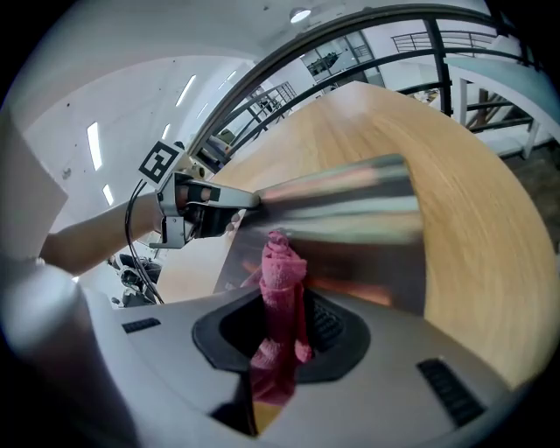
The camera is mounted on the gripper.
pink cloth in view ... yes
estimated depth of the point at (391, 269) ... 2.9 inches
